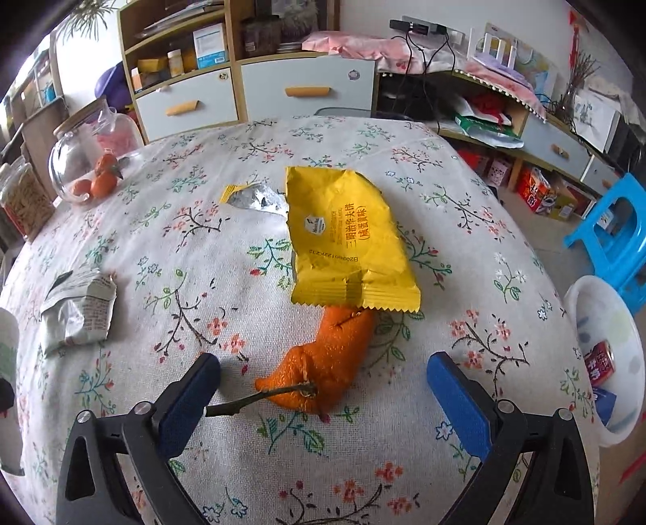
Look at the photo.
**Question:** Depth to the counter at (x=404, y=465), please.
Options: 33.0 centimetres | 16.4 centimetres | 8.1 centimetres
**Answer:** 8.1 centimetres

**Question:** What's the difference between how far the point at (x=406, y=123) is and how far the point at (x=352, y=391) is from the camera?
Options: 9.0 centimetres | 36.5 centimetres | 4.5 centimetres | 18.2 centimetres
**Answer:** 18.2 centimetres

**Question:** The point at (x=456, y=405) or the point at (x=475, y=145): which one is farther away from the camera?
Options: the point at (x=456, y=405) | the point at (x=475, y=145)
**Answer:** the point at (x=475, y=145)

**Question:** I'd like the distance from the camera to the point at (x=476, y=369).
Options: 3.0 centimetres | 5.6 centimetres | 10.4 centimetres | 19.2 centimetres
**Answer:** 10.4 centimetres

**Question:** How far does the point at (x=155, y=152) lie from the point of view of this shot?
Options: 12.9 centimetres | 47.9 centimetres | 24.8 centimetres
**Answer:** 24.8 centimetres

**Question:** does the camera sit more than 4 centimetres from the point at (x=181, y=425)
Options: No | Yes
**Answer:** Yes

**Question:** Taking depth into account, what's the distance between the counter at (x=404, y=465) and the point at (x=181, y=425)?
Options: 4.2 centimetres | 8.9 centimetres
**Answer:** 8.9 centimetres

